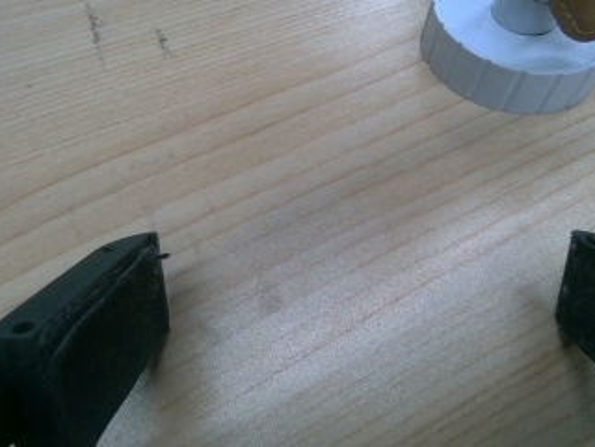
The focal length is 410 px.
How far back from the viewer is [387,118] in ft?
0.391

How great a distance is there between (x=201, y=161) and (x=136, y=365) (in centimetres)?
5.9

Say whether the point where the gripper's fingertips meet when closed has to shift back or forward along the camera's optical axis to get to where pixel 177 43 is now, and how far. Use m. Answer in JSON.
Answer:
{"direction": "forward", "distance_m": 0.025}

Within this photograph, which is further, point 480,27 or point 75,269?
point 480,27

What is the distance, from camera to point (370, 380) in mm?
87

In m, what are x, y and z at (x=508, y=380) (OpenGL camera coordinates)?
(0.046, -0.034, -0.085)

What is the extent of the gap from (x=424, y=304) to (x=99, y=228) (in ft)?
0.276

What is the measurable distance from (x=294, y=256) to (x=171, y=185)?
40 mm

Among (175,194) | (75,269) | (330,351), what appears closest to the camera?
(75,269)

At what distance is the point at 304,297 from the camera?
9.6 centimetres

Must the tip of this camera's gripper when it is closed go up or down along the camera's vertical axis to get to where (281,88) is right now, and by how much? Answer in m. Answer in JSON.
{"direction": "up", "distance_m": 0.050}

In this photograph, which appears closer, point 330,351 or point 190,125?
point 330,351

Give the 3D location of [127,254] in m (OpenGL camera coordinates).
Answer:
(-0.031, -0.006, -0.075)

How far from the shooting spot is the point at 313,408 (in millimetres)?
85

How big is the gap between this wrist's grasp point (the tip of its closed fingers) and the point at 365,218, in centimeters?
1.2

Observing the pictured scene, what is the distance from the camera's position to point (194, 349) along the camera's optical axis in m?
0.092

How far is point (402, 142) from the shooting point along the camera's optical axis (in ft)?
0.377

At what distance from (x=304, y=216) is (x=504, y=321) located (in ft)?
0.178

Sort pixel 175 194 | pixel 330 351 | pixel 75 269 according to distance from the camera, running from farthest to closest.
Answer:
1. pixel 175 194
2. pixel 330 351
3. pixel 75 269

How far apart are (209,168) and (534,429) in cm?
10.0

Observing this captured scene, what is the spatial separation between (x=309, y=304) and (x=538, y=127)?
0.085 meters

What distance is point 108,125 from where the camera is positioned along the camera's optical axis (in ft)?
0.402

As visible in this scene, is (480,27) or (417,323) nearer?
(417,323)

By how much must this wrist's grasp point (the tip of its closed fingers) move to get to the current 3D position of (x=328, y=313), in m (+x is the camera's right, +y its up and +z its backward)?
(-0.008, -0.013, 0.019)

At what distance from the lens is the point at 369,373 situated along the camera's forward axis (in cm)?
8.8

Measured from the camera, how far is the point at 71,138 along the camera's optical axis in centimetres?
12.1

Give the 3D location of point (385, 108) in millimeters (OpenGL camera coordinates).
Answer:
(27, 35, -121)
